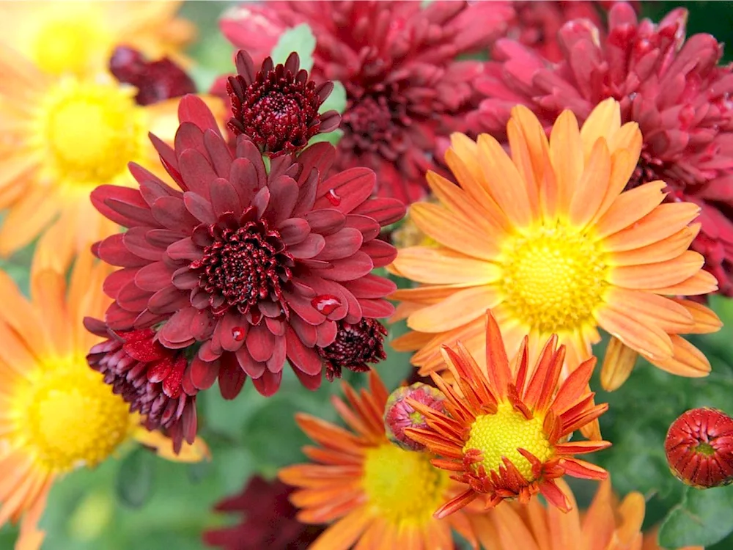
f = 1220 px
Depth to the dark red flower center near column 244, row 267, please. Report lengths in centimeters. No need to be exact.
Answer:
About 20 cm
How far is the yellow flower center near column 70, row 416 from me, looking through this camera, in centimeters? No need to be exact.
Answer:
About 25 cm
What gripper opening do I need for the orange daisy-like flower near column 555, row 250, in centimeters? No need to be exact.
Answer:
About 5 cm
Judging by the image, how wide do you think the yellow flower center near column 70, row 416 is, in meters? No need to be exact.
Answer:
About 0.02 m
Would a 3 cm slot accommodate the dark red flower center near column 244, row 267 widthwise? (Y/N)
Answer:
Y
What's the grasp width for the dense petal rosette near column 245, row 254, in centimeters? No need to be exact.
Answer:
About 5 cm
